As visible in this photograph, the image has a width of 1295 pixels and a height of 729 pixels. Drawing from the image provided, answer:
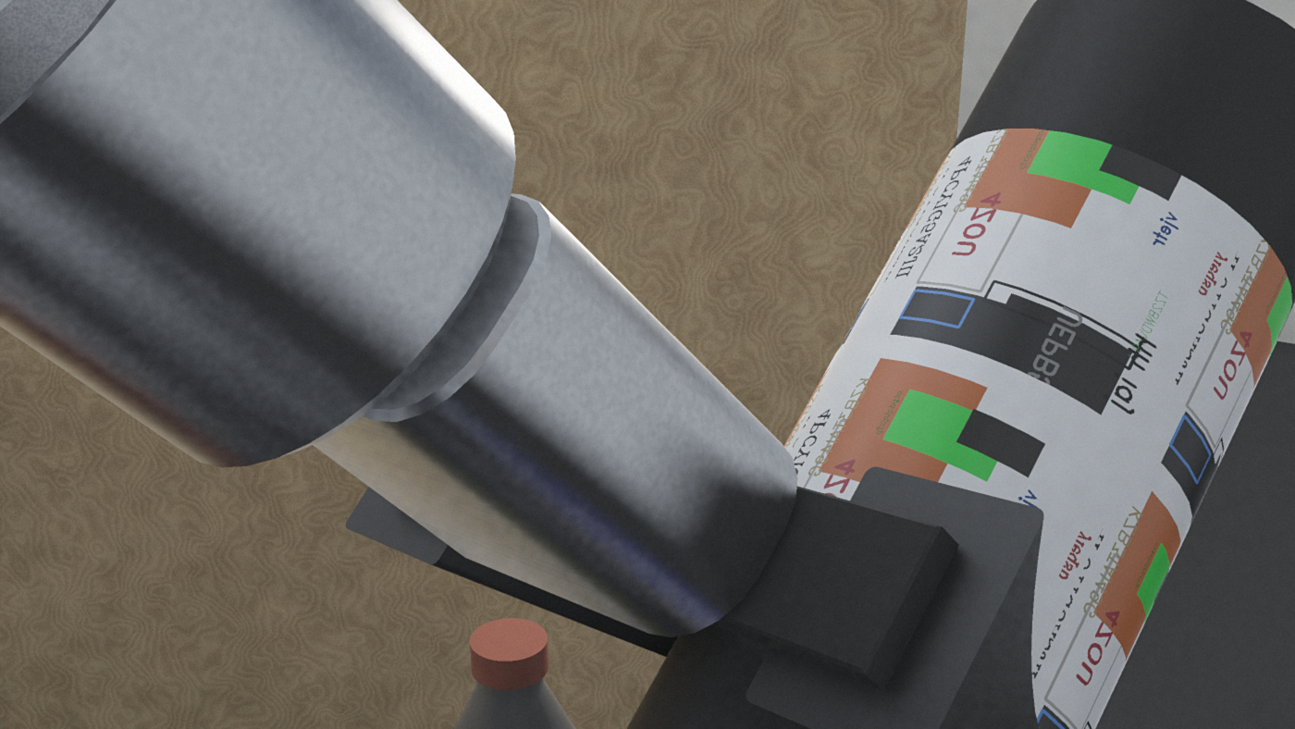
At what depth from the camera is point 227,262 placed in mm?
172

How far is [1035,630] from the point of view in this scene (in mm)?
273

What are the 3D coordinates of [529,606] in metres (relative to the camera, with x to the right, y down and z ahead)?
(-0.077, 0.157, 1.039)

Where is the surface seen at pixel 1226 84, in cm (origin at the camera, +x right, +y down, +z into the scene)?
(10.9, -5.3, 30.1)

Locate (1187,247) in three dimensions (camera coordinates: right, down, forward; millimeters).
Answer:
(99, -21, 292)

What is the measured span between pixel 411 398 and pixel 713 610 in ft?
0.188

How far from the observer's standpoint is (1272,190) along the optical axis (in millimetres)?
301

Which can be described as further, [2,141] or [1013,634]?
[1013,634]

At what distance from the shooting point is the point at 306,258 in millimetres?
176

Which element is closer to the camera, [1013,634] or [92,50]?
[92,50]

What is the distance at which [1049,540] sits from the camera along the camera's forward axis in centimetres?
27.5

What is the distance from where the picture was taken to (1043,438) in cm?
27.9

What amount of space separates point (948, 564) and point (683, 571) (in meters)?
0.035

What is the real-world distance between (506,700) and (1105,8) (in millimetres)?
384

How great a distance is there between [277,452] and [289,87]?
0.152 feet

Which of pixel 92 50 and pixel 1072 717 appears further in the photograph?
pixel 1072 717

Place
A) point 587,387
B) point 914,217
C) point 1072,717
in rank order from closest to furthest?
point 587,387 < point 1072,717 < point 914,217

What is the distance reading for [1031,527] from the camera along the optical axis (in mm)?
209

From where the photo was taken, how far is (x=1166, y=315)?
0.289m

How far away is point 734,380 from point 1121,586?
700 millimetres

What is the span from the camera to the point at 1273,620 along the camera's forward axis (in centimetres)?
265.8

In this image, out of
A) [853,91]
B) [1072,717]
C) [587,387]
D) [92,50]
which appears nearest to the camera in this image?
[92,50]

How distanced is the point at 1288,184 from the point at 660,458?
0.161 meters
